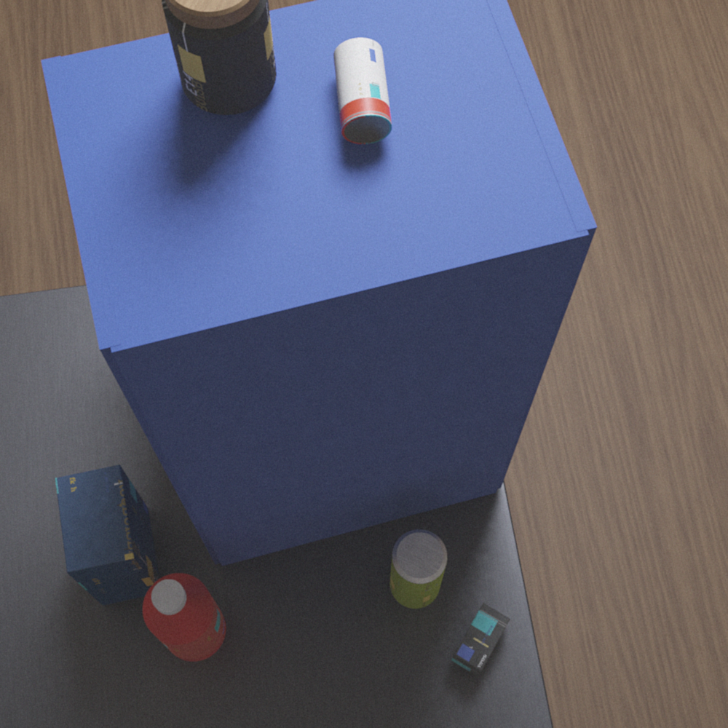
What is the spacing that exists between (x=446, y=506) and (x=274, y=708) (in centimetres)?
28.1

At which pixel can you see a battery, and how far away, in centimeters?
(362, 91), 74.5 centimeters

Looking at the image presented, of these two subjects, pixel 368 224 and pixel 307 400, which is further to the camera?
pixel 307 400

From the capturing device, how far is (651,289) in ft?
6.731

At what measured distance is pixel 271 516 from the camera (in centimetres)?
112.9

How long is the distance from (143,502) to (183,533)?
0.191 feet

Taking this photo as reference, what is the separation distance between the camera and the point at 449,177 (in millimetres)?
759

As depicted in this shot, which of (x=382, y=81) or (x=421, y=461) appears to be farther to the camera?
(x=421, y=461)

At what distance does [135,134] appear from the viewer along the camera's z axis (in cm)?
77.2

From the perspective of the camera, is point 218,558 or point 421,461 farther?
point 218,558

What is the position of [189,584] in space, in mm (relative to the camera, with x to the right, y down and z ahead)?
(-165, 209, 1098)

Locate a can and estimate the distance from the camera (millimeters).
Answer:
[417,568], 1113 millimeters

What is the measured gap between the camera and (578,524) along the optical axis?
6.196ft

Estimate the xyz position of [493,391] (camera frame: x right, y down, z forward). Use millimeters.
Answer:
(108, 23, 970)

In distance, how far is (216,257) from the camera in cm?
73.7

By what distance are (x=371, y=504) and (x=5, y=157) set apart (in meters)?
1.297

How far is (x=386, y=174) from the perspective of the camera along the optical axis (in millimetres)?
760

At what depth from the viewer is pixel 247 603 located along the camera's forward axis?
48.59 inches

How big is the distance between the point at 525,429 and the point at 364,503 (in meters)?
0.822
